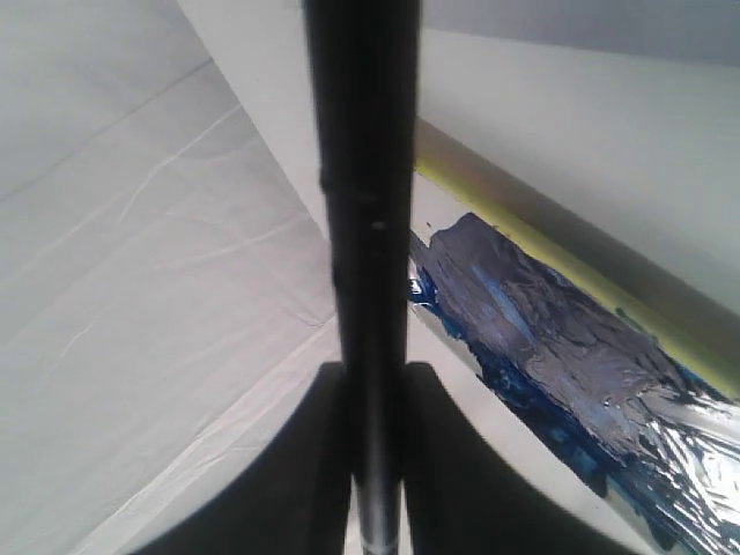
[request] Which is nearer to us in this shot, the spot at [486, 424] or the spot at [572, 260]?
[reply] Closer: the spot at [572, 260]
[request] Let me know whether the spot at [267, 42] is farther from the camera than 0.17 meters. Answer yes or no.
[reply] Yes
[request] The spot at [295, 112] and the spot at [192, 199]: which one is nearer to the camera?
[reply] The spot at [295, 112], I think.
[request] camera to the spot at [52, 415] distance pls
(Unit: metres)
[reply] That's 0.619 meters.
